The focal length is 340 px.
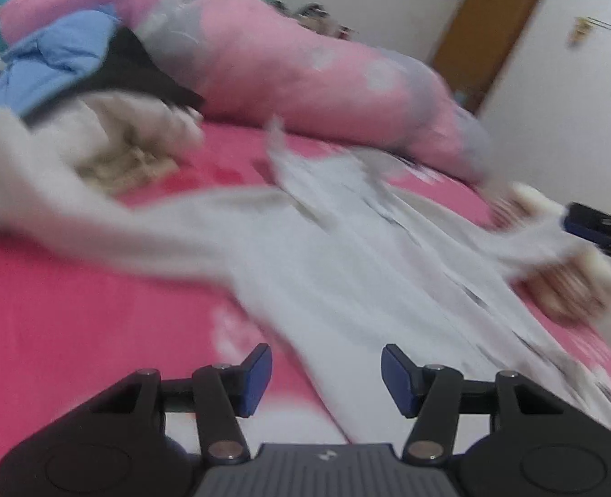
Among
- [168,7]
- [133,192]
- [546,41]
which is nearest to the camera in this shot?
[133,192]

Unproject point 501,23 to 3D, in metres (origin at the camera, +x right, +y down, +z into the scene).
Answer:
(1.315, -1.605, 1.659)

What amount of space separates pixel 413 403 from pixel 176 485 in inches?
3.11

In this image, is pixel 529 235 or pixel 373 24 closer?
pixel 529 235

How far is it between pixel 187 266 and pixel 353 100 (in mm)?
528

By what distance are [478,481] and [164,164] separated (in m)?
0.428

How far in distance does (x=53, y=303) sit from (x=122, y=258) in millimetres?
69

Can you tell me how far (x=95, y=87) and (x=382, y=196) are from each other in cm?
45.6

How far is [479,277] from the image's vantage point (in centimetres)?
45.1

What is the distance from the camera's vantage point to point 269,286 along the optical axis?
0.281 meters

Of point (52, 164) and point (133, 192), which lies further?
point (133, 192)

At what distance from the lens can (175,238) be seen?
26.4 centimetres

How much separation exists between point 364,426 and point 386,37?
9.239 feet

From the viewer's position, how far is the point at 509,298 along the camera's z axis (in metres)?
0.428

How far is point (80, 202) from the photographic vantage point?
0.718 feet

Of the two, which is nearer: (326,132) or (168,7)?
(168,7)

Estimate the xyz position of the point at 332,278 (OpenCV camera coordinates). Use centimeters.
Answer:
(2.6, 3.0, 33.0)

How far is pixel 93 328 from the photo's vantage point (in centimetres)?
19.8

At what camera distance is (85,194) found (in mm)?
229

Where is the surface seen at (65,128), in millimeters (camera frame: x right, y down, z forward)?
(-215, -109, 230)

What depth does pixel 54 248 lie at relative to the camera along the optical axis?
216mm

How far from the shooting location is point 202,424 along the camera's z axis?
0.068m

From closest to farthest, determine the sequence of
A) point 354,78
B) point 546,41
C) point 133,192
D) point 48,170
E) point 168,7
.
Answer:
point 48,170
point 133,192
point 168,7
point 354,78
point 546,41
